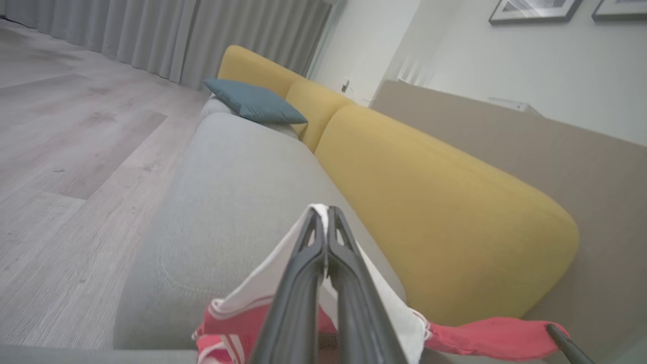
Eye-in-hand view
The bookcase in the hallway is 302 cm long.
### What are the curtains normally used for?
Covering a window and blocking light

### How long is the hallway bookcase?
The hallway bookcase is 302 cm long.

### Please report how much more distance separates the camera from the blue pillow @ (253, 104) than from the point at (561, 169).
0.67m

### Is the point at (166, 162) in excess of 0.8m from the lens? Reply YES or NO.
YES

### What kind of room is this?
It looks like a living room with a large sofa.

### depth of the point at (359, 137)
1.09m

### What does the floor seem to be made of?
Wood or wood-look planks

